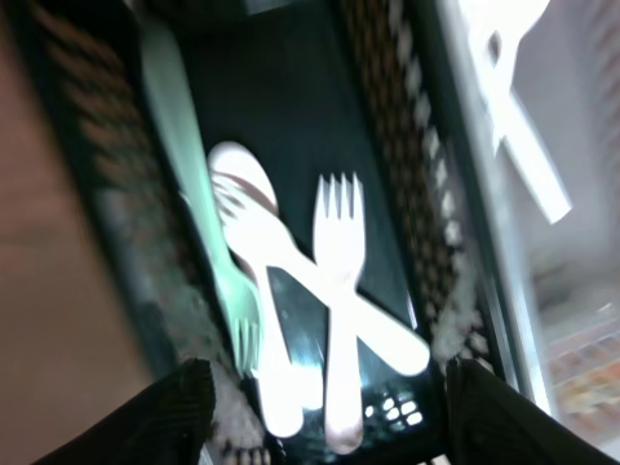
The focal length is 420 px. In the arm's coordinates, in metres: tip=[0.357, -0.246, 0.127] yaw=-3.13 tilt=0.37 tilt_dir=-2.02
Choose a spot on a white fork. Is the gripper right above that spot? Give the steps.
White fork: at (339, 208)
Where the gripper would land: (283, 267)
Gap right in the picture: about 0.028 m
Gap up in the picture: about 0.031 m
Picture right, in the arm's axes = (cos(yaw), sin(yaw)) = (cos(-3.13), sin(-3.13)) = (-1.000, -0.012)
Picture up, in the arm's axes = (-sin(yaw), cos(yaw)) = (0.012, -1.000)
Move = gap right * picture right + gap up * picture up = 0.028 * (-1.000, -0.012) + 0.031 * (0.012, -1.000) = (-0.028, -0.031) m
New position = tip + move = (0.357, -0.246) + (-0.028, -0.031) = (0.329, -0.277) m
Distance to move = sqrt((-0.028)^2 + (-0.031)^2) = 0.042 m
Lined up (within 0.02 m)? 0.042 >= 0.02, so no
